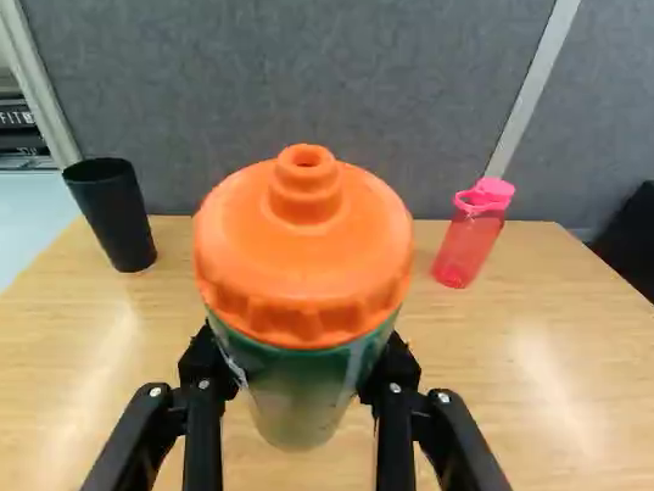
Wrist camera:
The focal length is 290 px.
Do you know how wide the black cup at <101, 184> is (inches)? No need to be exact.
3
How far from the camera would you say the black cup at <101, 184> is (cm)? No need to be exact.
37
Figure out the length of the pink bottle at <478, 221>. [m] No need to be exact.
0.17
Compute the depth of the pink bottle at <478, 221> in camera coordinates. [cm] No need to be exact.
39
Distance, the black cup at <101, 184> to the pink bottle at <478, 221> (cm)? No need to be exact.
50
